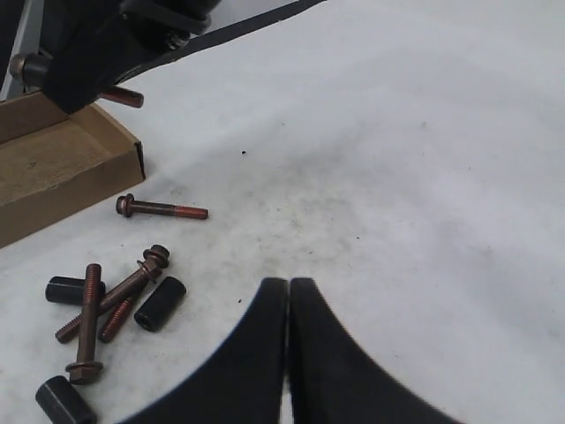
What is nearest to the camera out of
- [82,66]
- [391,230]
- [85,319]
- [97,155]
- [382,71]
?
[82,66]

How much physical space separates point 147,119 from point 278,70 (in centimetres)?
19.6

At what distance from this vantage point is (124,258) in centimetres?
33.1

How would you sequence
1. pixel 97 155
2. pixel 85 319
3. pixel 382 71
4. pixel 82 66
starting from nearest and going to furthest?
pixel 82 66
pixel 85 319
pixel 97 155
pixel 382 71

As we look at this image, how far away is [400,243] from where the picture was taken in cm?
34.7

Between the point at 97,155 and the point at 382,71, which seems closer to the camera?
the point at 97,155

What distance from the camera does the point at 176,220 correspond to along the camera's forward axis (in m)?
0.36

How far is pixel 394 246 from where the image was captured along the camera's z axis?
346 millimetres

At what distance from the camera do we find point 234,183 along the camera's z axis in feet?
1.32

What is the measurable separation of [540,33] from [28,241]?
2.476 ft

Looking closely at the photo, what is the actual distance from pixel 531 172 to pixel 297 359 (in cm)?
40.7

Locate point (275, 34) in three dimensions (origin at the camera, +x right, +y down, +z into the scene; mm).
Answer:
(-11, -249, 687)

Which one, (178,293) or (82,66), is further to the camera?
(178,293)

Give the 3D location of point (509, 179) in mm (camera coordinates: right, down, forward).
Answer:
(213, -13, 412)

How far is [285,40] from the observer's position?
0.67m

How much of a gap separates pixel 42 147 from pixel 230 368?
43.8 centimetres

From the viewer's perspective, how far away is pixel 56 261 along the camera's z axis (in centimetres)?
32.8

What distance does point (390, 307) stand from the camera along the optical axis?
11.85 inches

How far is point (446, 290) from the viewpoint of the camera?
0.31 metres

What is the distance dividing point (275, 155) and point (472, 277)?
21.2 centimetres

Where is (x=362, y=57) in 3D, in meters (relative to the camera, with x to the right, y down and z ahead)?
(0.113, -0.193, 0.623)

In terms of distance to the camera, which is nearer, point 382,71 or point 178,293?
point 178,293

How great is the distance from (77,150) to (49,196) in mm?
109
